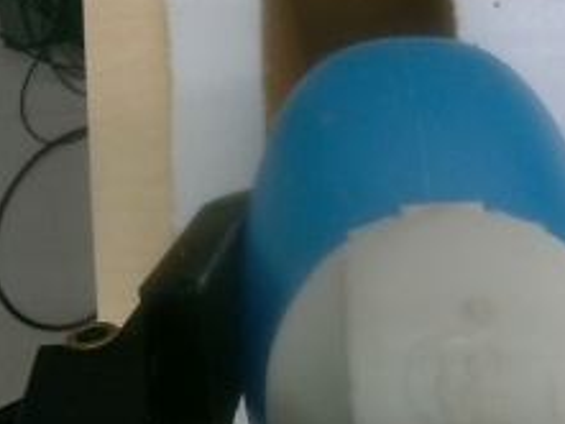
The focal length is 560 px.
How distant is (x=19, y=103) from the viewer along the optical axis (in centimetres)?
134.9

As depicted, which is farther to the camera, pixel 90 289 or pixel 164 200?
pixel 90 289

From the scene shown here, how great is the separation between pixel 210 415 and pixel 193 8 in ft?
1.520

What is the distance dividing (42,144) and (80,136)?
94mm

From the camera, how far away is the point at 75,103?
131.2 centimetres

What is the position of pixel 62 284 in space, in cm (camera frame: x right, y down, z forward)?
(-47.1, 15.9, 128.2)

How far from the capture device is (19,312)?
4.275ft

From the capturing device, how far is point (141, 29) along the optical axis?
51.2 centimetres

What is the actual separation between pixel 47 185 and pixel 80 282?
0.758 feet

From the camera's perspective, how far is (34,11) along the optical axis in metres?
1.304

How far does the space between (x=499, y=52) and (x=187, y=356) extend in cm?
41.6

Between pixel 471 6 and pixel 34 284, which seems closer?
pixel 471 6

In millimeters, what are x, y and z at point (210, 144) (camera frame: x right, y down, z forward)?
(-57, -56, 475)

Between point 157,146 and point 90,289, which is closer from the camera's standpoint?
point 157,146

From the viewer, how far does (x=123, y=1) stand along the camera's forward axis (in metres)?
0.520

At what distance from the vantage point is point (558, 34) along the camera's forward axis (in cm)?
41.0

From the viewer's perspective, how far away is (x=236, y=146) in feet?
1.534
